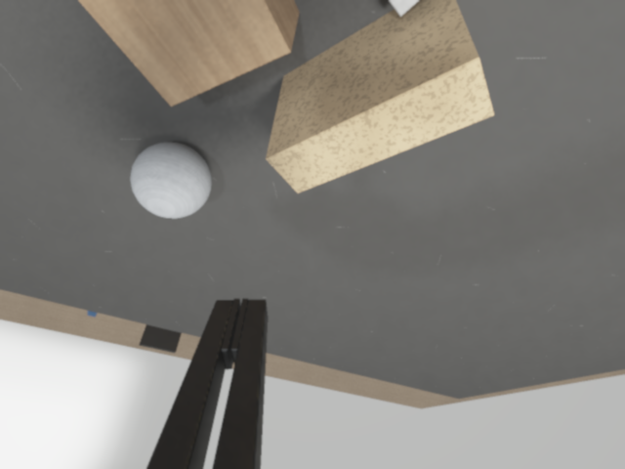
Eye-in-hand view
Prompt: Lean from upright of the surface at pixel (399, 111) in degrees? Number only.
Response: 90

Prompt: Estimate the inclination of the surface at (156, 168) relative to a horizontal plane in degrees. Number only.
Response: 63

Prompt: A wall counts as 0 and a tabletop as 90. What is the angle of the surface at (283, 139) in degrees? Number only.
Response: 0

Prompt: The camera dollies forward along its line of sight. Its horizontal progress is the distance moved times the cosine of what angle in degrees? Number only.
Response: 36

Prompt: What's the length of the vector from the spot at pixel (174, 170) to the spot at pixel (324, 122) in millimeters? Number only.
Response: 161

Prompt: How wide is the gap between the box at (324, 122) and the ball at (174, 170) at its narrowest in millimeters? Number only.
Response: 105

